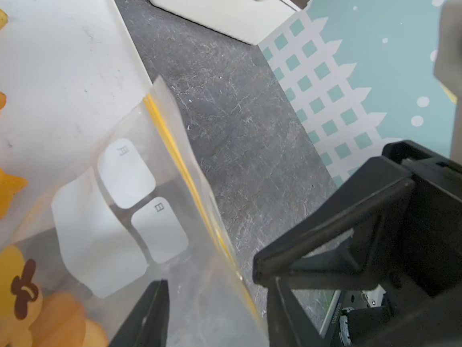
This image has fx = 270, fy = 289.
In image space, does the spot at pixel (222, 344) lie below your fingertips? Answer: yes
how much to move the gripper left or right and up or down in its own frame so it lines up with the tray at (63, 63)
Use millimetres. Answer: 152 mm to the left, 32 mm up
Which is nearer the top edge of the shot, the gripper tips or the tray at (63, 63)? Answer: the tray at (63, 63)
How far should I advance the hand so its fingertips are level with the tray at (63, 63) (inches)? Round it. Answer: 8 in
